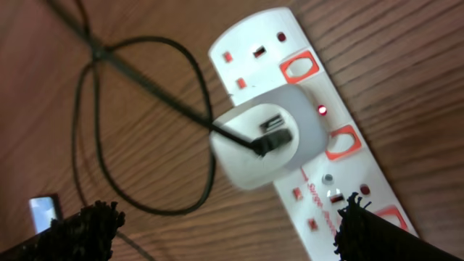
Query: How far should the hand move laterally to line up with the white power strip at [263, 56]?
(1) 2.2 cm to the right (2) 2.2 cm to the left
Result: (1) 2.2 cm to the right
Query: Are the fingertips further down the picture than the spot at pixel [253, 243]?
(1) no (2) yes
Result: (1) no
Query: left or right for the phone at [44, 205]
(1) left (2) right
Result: (1) left
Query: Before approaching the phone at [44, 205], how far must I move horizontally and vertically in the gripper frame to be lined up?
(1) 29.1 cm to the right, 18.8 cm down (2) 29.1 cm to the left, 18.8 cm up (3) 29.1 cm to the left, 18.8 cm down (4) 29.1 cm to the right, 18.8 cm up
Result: (3) 29.1 cm to the left, 18.8 cm down
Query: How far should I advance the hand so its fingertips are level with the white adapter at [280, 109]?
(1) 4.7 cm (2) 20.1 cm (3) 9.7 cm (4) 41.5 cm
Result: (1) 4.7 cm
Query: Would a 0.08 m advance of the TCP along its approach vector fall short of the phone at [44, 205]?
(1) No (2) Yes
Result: (2) Yes
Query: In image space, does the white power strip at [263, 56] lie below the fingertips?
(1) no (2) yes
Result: (1) no
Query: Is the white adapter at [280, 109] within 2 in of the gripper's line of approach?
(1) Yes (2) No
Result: (1) Yes
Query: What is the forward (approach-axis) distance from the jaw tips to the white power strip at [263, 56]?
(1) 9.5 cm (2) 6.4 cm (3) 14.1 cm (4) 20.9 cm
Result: (1) 9.5 cm
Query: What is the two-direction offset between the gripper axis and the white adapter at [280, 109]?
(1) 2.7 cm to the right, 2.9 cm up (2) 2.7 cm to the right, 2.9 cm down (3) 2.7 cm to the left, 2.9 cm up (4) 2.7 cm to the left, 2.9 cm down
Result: (1) 2.7 cm to the right, 2.9 cm up
